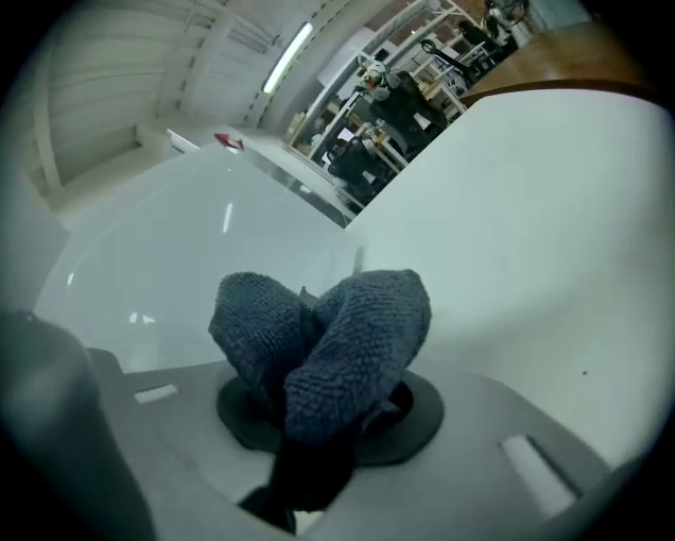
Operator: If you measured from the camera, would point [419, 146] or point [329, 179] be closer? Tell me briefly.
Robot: Point [419, 146] is nearer the lens.
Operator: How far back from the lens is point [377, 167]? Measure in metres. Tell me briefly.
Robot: It's 1.56 m away.
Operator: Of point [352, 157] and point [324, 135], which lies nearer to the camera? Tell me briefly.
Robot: It's point [352, 157].
